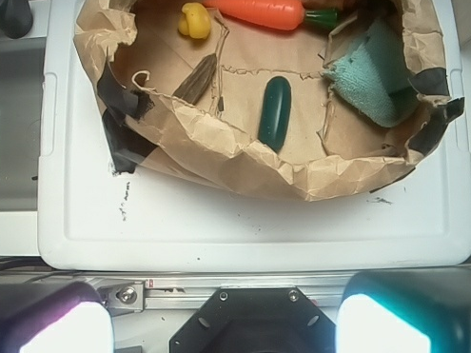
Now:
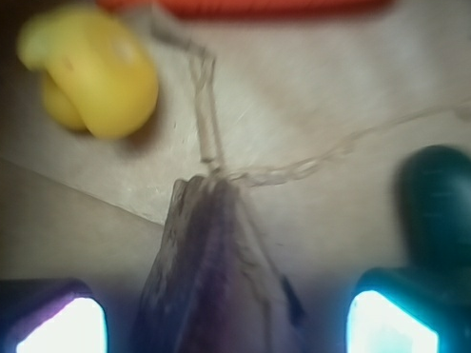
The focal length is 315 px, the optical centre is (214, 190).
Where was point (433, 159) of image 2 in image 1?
[278, 79]
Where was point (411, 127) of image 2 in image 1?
[281, 74]
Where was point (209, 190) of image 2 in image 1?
[211, 67]
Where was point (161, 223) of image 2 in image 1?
[193, 68]
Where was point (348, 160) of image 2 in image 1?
[256, 75]
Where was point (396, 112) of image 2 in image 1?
[278, 67]
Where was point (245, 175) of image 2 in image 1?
[223, 65]
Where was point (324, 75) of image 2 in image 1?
[260, 49]
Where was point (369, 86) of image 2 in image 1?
[273, 57]
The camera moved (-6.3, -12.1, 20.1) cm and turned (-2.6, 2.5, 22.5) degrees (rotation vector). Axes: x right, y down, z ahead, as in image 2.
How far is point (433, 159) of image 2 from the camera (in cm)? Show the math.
Match in image 1: (278, 79)
Lens distortion: too large to triangulate
Estimated depth ≈ 8.9 cm
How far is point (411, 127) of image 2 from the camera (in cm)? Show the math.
Match in image 1: (281, 74)
Lens distortion: too large to triangulate
Estimated depth ≈ 10.0 cm
